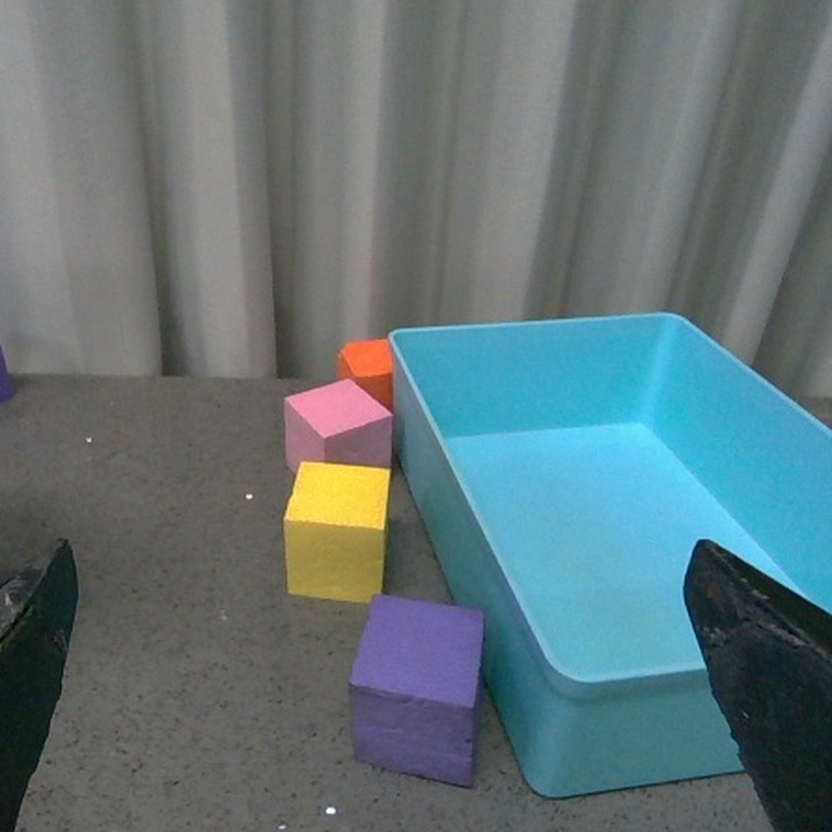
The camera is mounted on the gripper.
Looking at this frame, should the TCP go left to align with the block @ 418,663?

Nope.

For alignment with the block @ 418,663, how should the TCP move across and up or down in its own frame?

Right 4.5 centimetres / down 21.5 centimetres.

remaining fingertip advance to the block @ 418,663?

16.3 centimetres.

